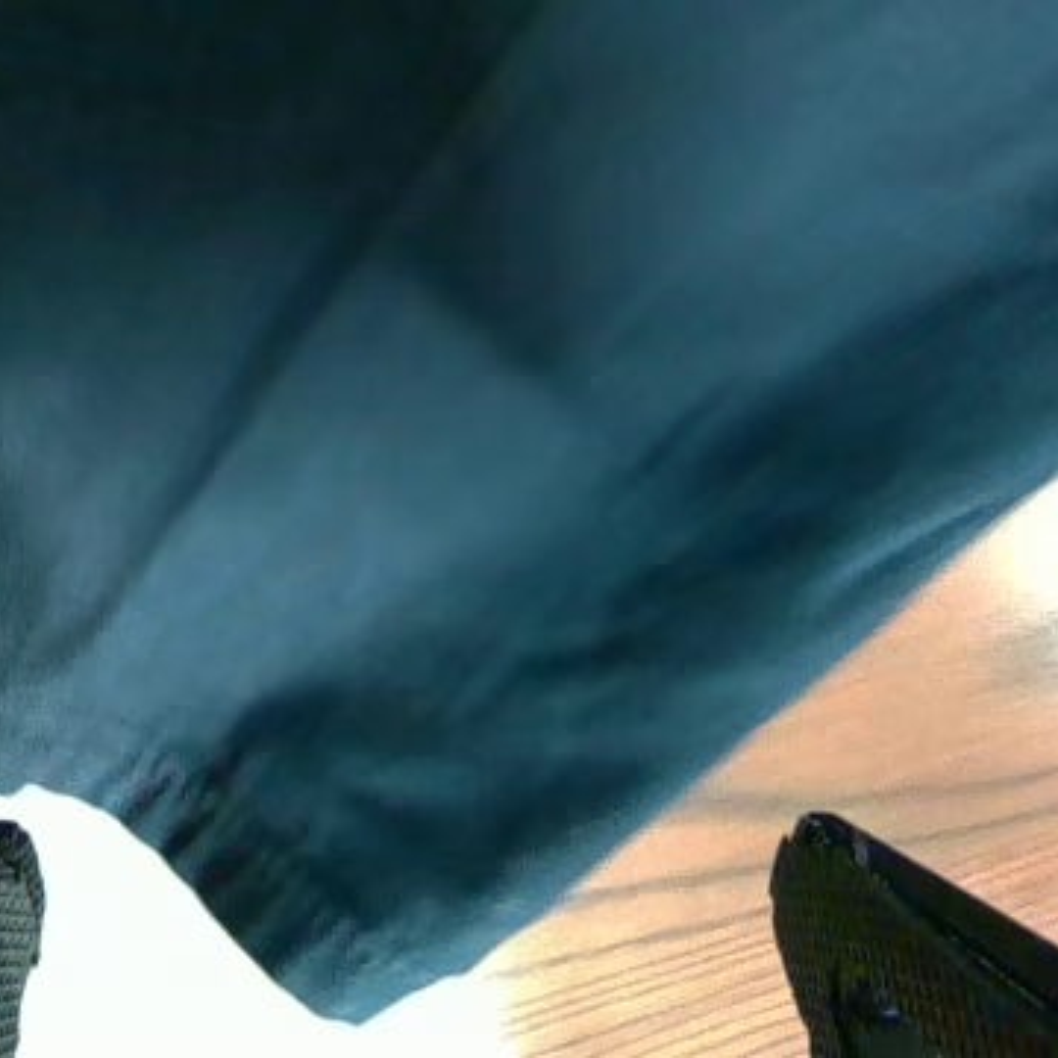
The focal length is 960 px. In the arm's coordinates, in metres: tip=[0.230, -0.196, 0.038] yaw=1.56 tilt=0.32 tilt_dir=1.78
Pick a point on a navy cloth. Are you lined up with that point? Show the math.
Navy cloth: at (295, 407)
Going straight down, the gripper lands at: (299, 637)
Gap right in the picture ≈ 0.000 m
Gap up in the picture ≈ 0.035 m
Picture right, in the arm's axes = (cos(yaw), sin(yaw)) = (cos(1.56), sin(1.56)) = (0.011, 1.000)
Picture up, in the arm's axes = (-sin(yaw), cos(yaw)) = (-1.000, 0.011)
Move = gap right * picture right + gap up * picture up = 0.000 * (0.011, 1.000) + 0.035 * (-1.000, 0.011) = (-0.035, 0.000) m
New position = tip + move = (0.230, -0.196) + (-0.035, 0.000) = (0.195, -0.196) m
Distance to move = sqrt((-0.035)^2 + 0.000^2) = 0.035 m
Lined up (within 0.02 m)? 0.035 >= 0.02, so no
